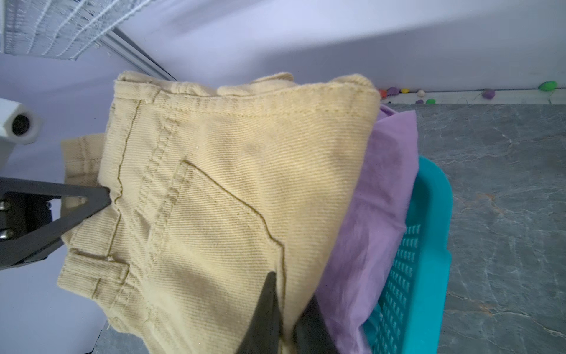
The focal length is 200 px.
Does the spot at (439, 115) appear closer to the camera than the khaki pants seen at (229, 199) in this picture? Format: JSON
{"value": false}
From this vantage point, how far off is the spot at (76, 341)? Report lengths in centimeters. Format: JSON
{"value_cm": 50.2}
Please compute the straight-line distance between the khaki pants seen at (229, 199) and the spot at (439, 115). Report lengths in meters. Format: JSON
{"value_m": 0.284}
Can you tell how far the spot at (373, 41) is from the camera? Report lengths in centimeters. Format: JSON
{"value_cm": 24.3}
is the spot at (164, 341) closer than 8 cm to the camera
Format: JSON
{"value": false}
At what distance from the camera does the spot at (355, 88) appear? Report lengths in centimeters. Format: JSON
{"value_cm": 8.3}
